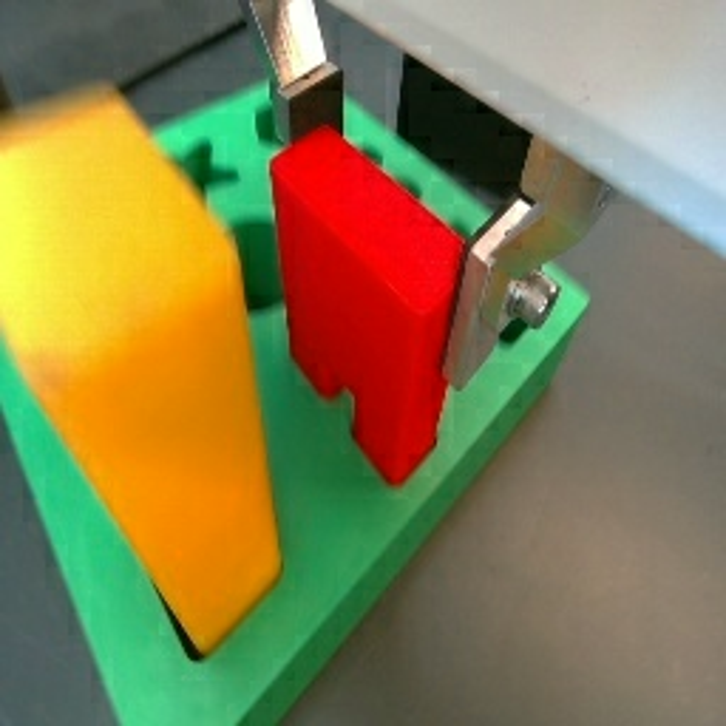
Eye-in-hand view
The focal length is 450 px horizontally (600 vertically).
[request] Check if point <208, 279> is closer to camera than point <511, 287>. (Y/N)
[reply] Y.
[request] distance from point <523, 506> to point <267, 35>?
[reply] 19.0 cm.
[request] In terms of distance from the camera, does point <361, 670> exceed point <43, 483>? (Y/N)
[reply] Y.
